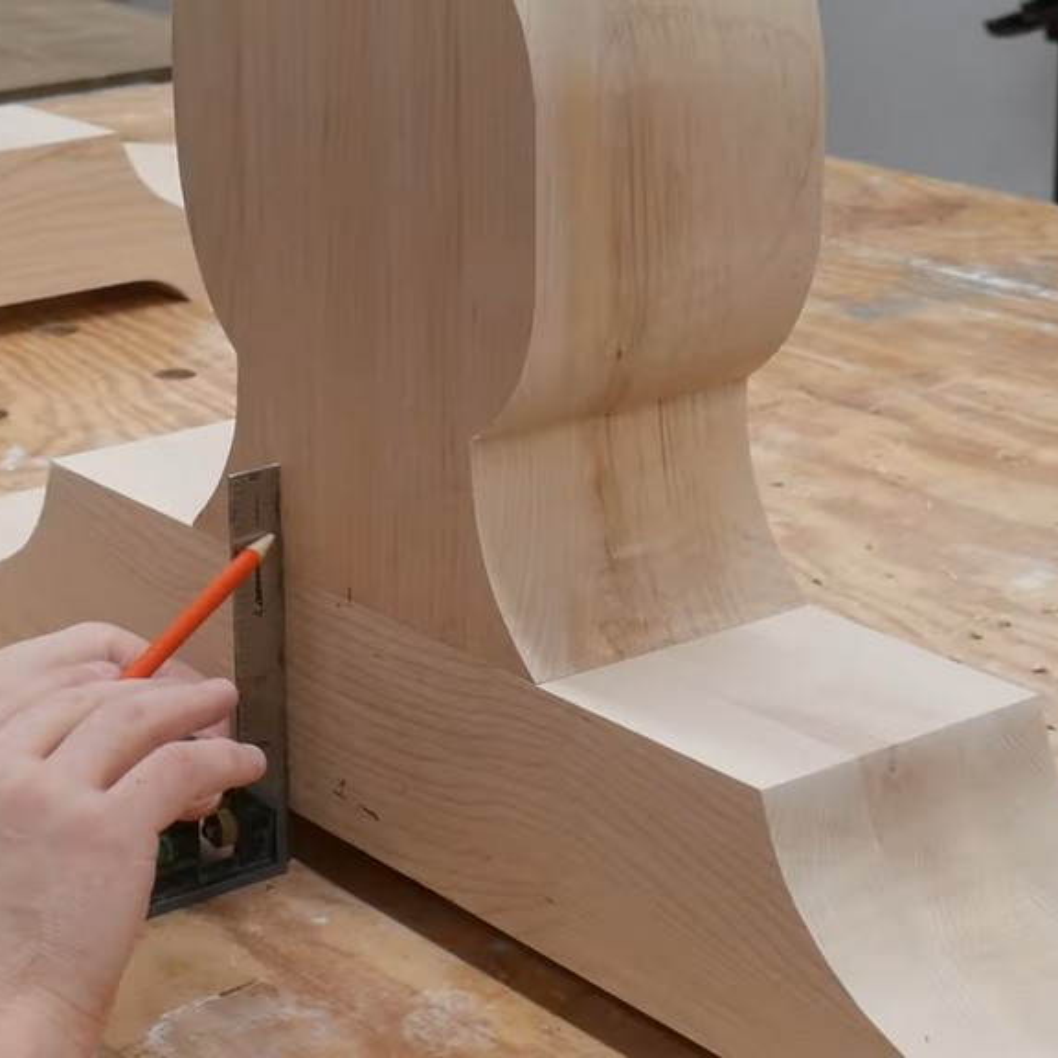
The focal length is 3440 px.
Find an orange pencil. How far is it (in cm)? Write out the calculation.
Position in the image: (201, 610)
Opposite edges: (131, 678), (272, 535)
Size in the image = sqrt((272 - 131)^2 + (678 - 535)^2) = 201 px
Real size: about 6.7 cm
Depth = focal length * real size / size in the image = 3440 * 6.7 / 201 = 114.7 cm
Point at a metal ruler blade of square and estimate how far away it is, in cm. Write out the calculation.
Position in the image: (256, 722)
Opposite edges: (225, 891), (274, 465)
Size in the image = sqrt((274 - 225)^2 + (891 - 465)^2) = 429 px
Real size: about 14.9 cm
Depth = focal length * real size / size in the image = 3440 * 14.9 / 429 = 119.5 cm
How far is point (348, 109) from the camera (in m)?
1.122
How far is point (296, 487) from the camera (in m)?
1.186
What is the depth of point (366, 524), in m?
1.160
